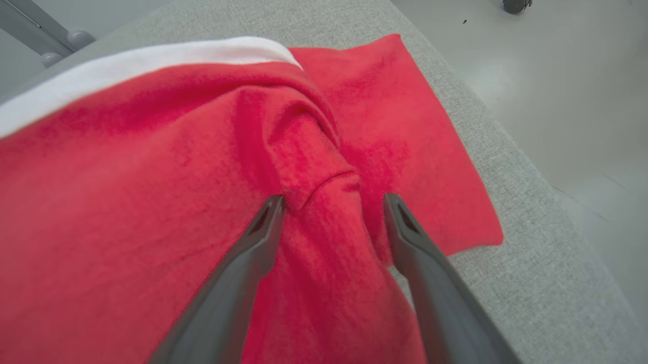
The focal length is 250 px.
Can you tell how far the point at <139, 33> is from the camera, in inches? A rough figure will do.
I'd say 6 in.
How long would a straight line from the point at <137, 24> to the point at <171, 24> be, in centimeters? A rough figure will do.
2 cm or so.
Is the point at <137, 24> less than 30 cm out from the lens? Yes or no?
Yes
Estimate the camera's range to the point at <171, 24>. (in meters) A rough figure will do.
Somewhere near 0.16 m.
